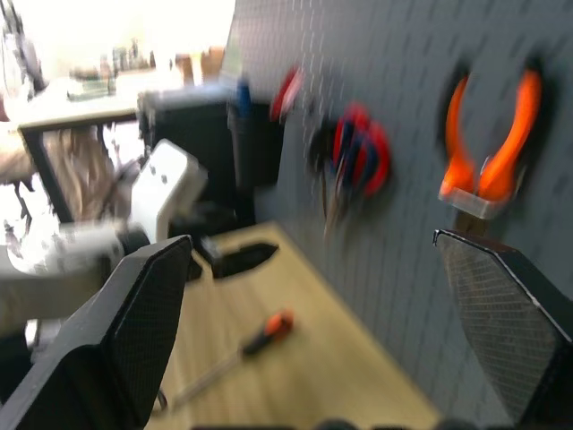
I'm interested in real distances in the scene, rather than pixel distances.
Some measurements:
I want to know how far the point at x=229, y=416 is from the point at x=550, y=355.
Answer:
Approximately 0.388m
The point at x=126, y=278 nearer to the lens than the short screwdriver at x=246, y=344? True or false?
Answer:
True
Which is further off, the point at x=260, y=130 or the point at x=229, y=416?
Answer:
The point at x=260, y=130
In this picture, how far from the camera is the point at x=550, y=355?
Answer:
Approximately 0.062m
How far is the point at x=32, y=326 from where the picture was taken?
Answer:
Approximately 0.232m
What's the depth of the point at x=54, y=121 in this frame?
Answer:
Approximately 1.026m
